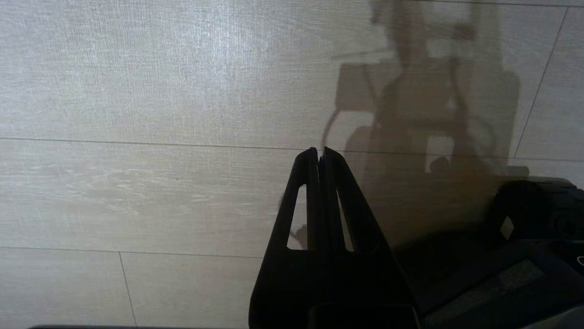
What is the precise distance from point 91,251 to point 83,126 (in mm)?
223

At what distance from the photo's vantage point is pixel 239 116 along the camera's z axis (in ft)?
1.40

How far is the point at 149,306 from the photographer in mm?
572

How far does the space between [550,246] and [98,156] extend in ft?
1.82

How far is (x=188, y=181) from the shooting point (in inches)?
18.27

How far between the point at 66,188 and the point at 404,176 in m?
0.51

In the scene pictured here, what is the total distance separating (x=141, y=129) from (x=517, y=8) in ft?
1.63

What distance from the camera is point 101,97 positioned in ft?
1.37

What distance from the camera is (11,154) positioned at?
45.5 centimetres

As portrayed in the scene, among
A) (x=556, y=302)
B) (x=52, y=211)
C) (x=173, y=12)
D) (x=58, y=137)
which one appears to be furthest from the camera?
(x=52, y=211)

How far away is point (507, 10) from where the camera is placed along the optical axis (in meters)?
0.37

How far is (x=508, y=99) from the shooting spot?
0.41 m

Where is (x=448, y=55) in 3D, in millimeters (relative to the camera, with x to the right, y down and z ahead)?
(196, -136, 394)

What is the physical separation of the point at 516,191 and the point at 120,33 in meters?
0.56

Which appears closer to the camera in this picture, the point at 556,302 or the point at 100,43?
the point at 556,302

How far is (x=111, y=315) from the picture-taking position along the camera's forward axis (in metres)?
0.58

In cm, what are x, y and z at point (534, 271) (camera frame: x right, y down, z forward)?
(21.3, 9.4, 27.2)

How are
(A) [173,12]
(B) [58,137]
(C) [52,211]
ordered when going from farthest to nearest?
(C) [52,211], (B) [58,137], (A) [173,12]

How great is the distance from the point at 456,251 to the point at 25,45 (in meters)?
0.64

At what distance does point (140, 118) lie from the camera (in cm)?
42.9

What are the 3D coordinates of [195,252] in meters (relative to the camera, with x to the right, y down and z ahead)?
(-0.159, 0.146, 0.517)

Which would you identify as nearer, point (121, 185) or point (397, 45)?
point (397, 45)

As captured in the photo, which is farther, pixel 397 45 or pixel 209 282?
pixel 209 282
